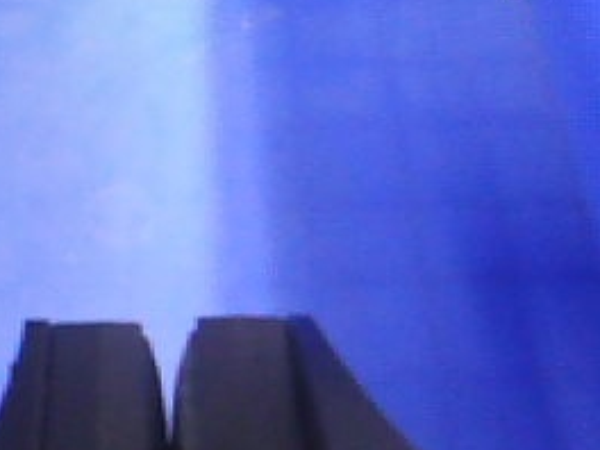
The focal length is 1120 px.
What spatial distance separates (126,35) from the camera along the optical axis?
423mm

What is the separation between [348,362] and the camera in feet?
1.19

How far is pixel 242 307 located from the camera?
1.207 feet

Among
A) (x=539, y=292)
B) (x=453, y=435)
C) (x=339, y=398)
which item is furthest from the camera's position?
(x=539, y=292)

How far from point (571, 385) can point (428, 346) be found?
0.140ft

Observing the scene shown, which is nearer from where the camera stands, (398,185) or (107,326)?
(107,326)

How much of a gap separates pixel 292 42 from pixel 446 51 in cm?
5.8

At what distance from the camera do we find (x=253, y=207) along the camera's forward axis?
38.7cm

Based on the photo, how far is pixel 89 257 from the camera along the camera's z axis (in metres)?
0.37

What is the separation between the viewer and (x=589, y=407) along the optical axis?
0.36 metres

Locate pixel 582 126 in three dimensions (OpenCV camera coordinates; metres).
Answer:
(0.097, -0.035, 0.405)

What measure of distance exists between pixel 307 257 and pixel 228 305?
32mm

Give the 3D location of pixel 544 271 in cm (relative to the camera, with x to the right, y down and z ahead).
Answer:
(7.8, 1.4, 38.2)

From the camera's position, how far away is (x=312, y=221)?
0.39 m

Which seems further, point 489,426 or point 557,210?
point 557,210

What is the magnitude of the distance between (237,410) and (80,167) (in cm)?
30.4

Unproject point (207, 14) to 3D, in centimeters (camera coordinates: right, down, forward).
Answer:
(-3.5, -8.1, 43.2)

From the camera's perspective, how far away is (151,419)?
0.10m

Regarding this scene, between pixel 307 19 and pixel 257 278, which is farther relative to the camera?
pixel 307 19

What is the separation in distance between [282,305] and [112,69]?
114mm

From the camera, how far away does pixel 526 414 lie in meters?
0.36

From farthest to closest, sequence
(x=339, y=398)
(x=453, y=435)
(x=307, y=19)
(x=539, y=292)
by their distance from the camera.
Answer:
(x=307, y=19)
(x=539, y=292)
(x=453, y=435)
(x=339, y=398)
